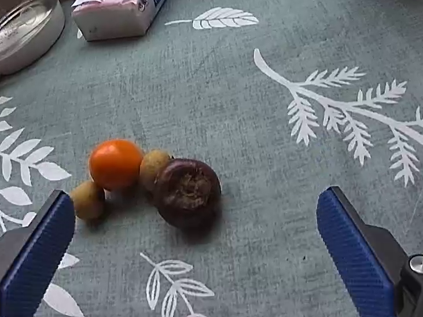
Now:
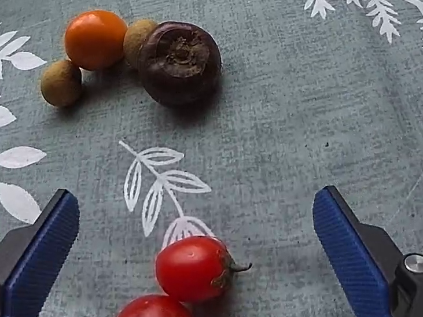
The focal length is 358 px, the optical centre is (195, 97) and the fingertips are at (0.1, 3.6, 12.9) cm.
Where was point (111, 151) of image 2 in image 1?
[134, 261]
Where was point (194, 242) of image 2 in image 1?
out of view
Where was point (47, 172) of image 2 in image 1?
[81, 275]
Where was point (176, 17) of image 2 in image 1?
[182, 142]
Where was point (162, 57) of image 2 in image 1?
[173, 191]
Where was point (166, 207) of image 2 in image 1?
[180, 307]
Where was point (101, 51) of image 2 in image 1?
[121, 177]
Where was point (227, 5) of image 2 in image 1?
[226, 132]
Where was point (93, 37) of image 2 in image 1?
[114, 167]
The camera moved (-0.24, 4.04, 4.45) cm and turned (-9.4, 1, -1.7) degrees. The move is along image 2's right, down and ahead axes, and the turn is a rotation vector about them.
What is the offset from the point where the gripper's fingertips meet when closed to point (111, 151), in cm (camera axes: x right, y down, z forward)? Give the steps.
In image 1: (134, 261)
Lens distortion: too large to triangulate
Estimated depth: about 17.8 cm
Right of the camera: about -4.3 cm
Down from the camera: about 2.8 cm
Offset = (right, down, depth) - fingertips = (-4.3, 2.8, 17.8) - (0.1, 3.6, 12.9) = (-4.4, -0.8, 4.9) cm
Between the fingers? no
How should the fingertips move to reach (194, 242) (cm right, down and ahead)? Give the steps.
In image 1: out of view, so can't triangulate
Estimated depth: about 11.9 cm
Right of the camera: about 0.0 cm
Down from the camera: about 5.1 cm
Offset = (right, down, depth) - fingertips = (0.0, 5.1, 11.9) - (0.1, 3.6, 12.9) = (-0.1, 1.5, -1.0) cm
Between the fingers? maybe
